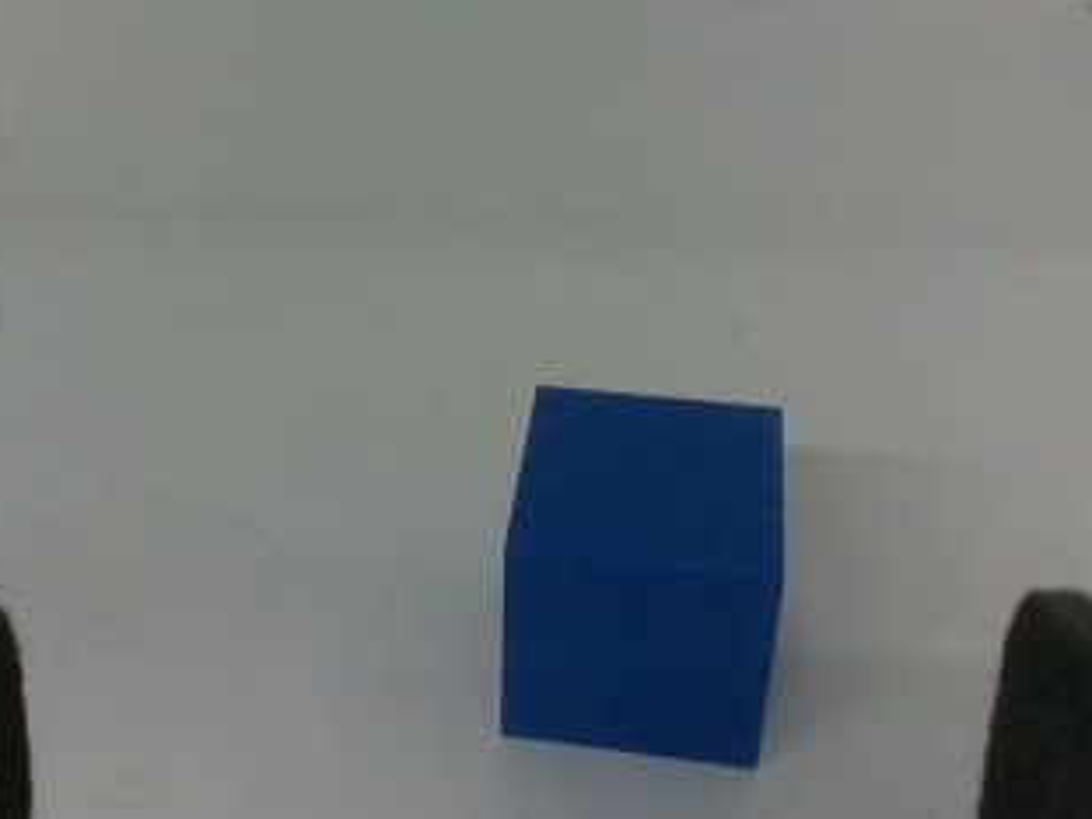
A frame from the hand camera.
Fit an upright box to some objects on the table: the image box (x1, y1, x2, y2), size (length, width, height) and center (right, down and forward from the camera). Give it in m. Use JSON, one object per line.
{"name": "blue cube", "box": [500, 388, 784, 766], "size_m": [0.048, 0.046, 0.057], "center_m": [0.018, 0.035, 0.316]}

